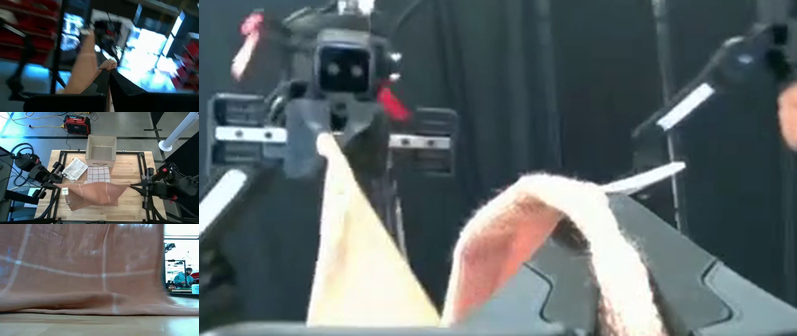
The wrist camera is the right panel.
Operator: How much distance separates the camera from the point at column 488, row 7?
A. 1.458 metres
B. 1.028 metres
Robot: A. 1.458 metres
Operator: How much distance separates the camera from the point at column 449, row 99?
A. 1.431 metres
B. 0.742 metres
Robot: A. 1.431 metres
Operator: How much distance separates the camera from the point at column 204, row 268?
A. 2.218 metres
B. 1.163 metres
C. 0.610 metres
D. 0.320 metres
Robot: C. 0.610 metres
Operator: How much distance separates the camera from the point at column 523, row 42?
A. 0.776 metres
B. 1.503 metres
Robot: B. 1.503 metres
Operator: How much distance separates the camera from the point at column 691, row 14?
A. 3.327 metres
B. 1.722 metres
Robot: B. 1.722 metres
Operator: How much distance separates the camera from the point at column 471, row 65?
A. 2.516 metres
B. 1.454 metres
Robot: B. 1.454 metres
